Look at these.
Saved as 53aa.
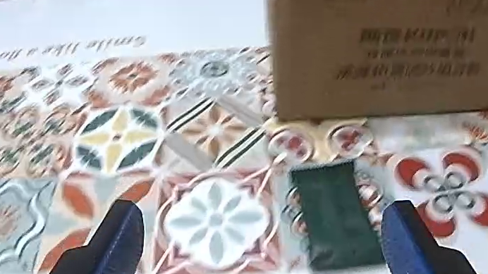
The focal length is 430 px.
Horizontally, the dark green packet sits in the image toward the right.
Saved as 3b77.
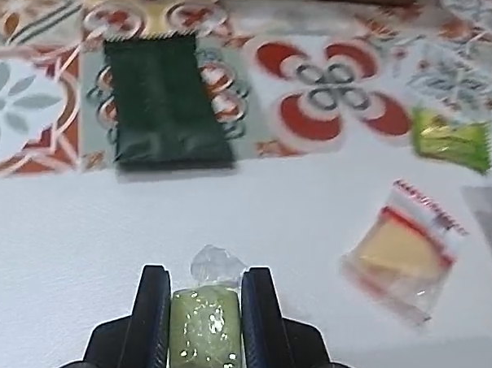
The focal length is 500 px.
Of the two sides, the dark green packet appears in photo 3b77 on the left.
